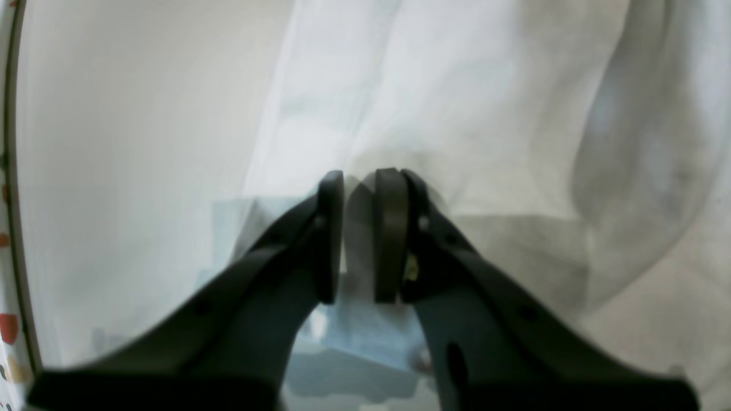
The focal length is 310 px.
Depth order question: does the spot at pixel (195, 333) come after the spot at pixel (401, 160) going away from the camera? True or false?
False
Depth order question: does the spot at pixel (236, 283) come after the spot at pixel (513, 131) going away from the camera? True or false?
False
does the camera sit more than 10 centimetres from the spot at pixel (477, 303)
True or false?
False
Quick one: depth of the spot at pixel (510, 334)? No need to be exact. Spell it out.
Six centimetres
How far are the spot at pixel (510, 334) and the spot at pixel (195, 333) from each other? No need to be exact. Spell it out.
Six centimetres
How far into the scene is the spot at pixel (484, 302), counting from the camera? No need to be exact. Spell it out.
Six centimetres
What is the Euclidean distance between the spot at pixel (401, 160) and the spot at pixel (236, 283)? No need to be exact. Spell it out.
Nine centimetres
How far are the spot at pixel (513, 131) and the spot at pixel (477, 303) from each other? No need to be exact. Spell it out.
Nine centimetres
